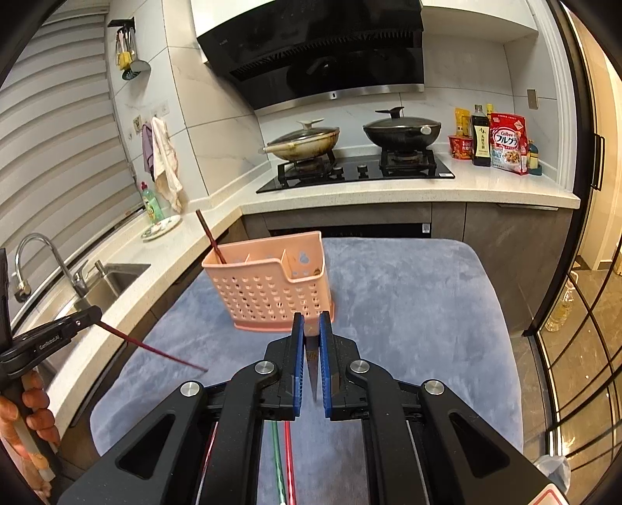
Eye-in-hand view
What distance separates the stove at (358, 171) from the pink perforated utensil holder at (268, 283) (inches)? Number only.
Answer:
25.2
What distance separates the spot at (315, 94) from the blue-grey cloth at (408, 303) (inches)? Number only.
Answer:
42.4
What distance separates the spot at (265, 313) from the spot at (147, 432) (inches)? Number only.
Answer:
13.6
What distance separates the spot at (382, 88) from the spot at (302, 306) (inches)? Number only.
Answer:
42.4
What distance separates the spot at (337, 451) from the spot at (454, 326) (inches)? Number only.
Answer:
9.9
